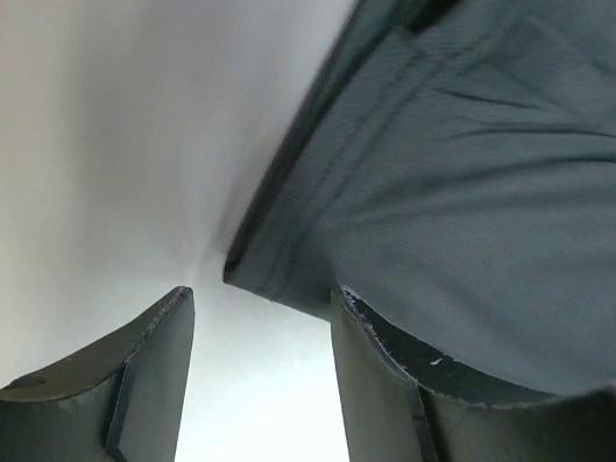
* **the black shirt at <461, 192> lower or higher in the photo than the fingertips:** higher
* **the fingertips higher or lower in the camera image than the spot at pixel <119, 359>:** higher
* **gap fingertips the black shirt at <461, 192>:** 7.5cm
